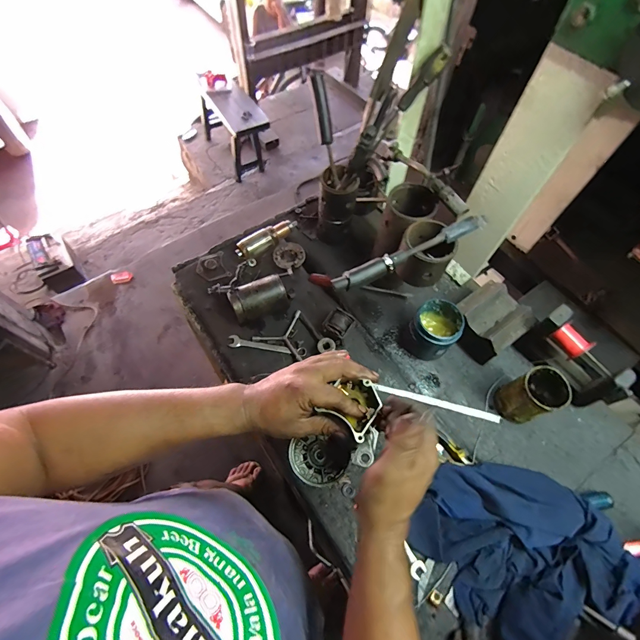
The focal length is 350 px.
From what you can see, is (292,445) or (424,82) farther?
(424,82)

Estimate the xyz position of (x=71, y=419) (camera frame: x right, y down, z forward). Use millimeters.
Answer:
(-261, 104, 365)

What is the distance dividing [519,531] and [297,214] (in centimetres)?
79.0

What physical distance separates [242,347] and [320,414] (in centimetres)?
35.8

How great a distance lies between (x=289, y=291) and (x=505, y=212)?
526 millimetres

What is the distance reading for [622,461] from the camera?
25.33 inches

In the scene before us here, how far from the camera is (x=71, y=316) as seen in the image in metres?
1.66

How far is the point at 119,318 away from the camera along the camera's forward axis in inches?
65.77

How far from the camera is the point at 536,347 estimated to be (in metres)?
0.70

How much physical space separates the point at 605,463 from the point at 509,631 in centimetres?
34.5

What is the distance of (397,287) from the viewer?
0.81m

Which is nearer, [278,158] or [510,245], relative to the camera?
[510,245]

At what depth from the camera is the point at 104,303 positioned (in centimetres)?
171.4

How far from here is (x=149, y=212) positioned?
2541 millimetres

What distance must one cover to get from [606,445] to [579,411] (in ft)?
0.23

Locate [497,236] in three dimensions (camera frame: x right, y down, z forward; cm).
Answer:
(43.2, -20.3, 84.6)

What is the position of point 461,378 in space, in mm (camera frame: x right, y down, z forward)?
(287, 119, 705)

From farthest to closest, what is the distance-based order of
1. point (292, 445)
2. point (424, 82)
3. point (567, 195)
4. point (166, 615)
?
point (567, 195) > point (424, 82) > point (292, 445) > point (166, 615)

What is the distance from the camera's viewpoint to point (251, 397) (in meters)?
0.44

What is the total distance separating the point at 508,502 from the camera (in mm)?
550

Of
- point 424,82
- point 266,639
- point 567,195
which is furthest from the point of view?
point 567,195

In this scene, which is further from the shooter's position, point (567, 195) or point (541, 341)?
point (567, 195)

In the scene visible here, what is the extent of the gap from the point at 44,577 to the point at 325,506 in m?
0.47
